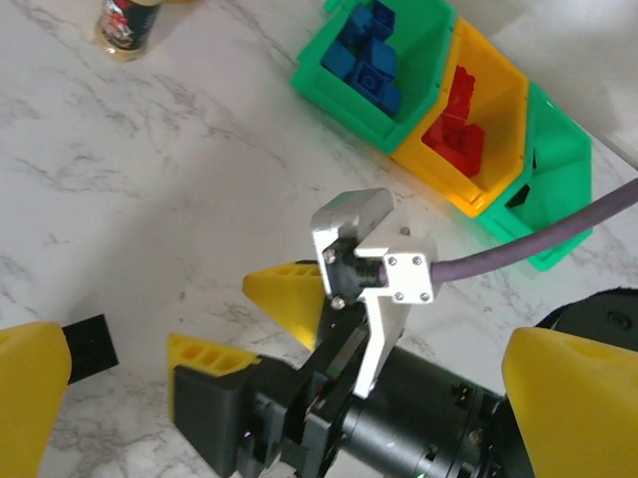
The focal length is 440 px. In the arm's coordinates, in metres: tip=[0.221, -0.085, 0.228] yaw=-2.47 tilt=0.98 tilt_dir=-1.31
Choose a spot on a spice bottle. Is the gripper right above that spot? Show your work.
Spice bottle: pixel (133, 9)
Going straight down, the gripper lands at: (113, 359)
Error right in the picture: about -0.025 m, ignoring height (the point only appears right of the landing spot because of the viewpoint)
Error up in the picture: about 0.222 m
Picture right, in the arm's axes = (cos(yaw), sin(yaw)) = (cos(-2.47), sin(-2.47)) = (-0.783, -0.622)
Picture up, in the arm's axes = (-sin(yaw), cos(yaw)) = (0.622, -0.783)
Move = error right * picture right + error up * picture up = -0.025 * (-0.783, -0.622) + 0.222 * (0.622, -0.783) = (0.158, -0.158) m
New position = tip + move = (0.221, -0.085) + (0.158, -0.158) = (0.379, -0.243) m
Length of the move = sqrt(0.158^2 + (-0.158)^2) = 0.223 m
Lined up (within 0.02 m)? 0.223 >= 0.02, so no
